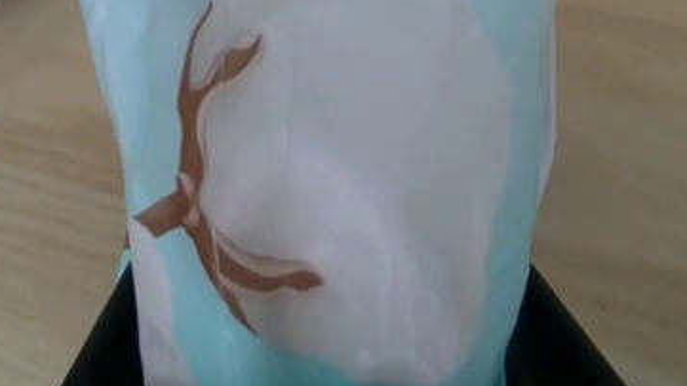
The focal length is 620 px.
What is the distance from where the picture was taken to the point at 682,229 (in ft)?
0.73

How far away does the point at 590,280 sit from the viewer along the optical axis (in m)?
0.20

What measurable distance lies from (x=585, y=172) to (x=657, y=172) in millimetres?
27

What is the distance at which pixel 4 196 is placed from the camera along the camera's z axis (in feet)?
0.70

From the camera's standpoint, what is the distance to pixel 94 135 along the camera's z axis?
236 mm

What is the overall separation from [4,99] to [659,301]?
255mm

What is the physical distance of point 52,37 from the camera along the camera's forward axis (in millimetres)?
281

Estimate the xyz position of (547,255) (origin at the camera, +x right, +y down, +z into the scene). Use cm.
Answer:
(6.6, 2.1, 20.9)

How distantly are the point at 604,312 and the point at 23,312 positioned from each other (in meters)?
0.18

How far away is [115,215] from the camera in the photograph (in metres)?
0.21

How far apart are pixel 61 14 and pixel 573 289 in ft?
0.84

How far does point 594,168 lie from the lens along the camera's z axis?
0.791 ft

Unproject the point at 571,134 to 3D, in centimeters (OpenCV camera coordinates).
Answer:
(8.8, -2.2, 25.3)

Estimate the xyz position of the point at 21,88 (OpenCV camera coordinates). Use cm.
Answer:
(-13.7, -4.5, 25.4)

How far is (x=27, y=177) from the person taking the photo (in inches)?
8.63

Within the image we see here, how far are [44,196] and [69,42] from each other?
97 millimetres

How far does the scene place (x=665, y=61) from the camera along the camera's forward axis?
0.29m
